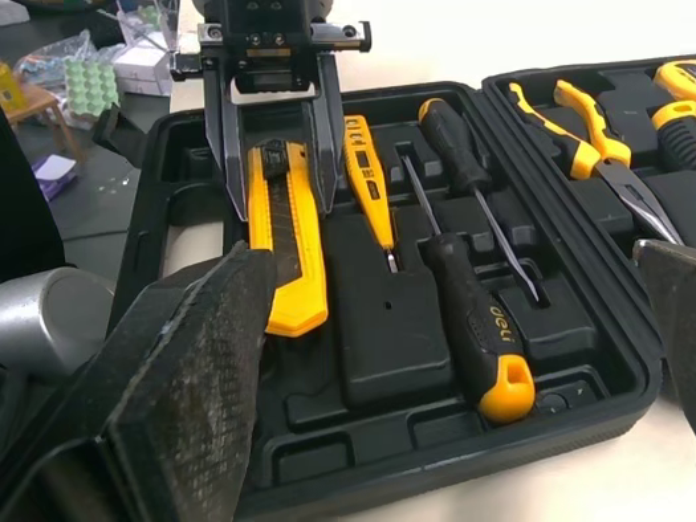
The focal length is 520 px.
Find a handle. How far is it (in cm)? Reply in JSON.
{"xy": [484, 337], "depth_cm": 18.8}
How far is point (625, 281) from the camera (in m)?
0.209
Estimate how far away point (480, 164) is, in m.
0.282
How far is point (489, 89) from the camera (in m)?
0.325
